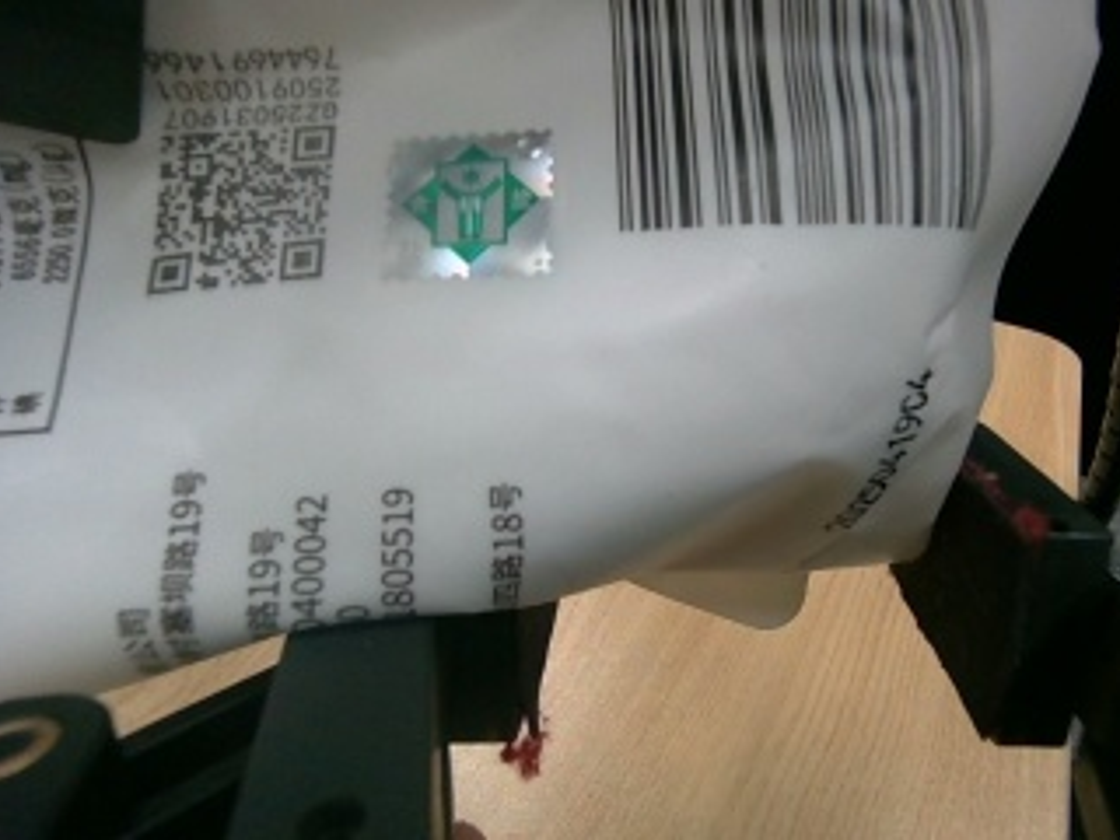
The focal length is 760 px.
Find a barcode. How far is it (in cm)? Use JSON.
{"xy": [799, 106], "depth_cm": 6.0}
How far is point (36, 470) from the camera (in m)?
0.056
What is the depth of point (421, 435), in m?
0.056
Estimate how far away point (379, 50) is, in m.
0.061
